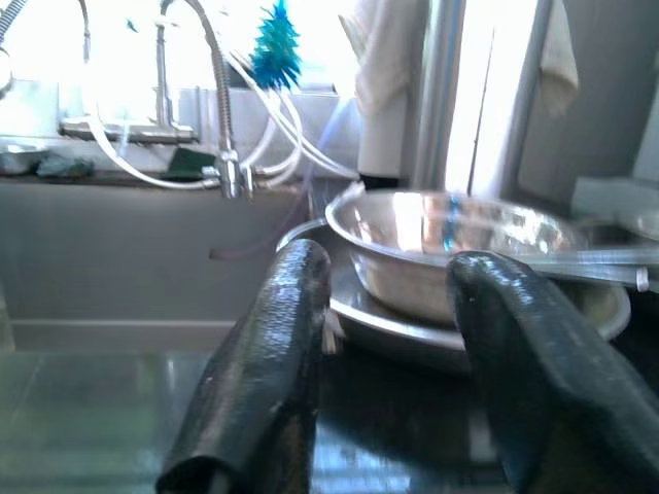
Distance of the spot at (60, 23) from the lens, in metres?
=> roughly 0.573 m
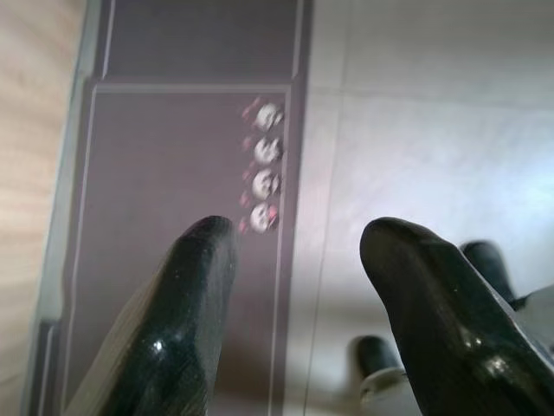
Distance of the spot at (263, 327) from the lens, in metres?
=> roughly 0.659 m
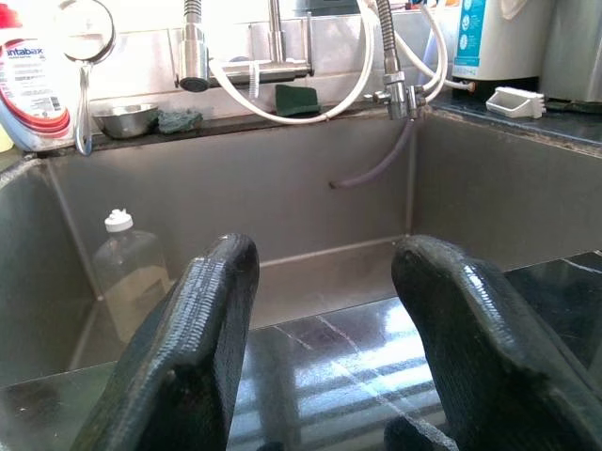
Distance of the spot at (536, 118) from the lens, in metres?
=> roughly 0.409 m
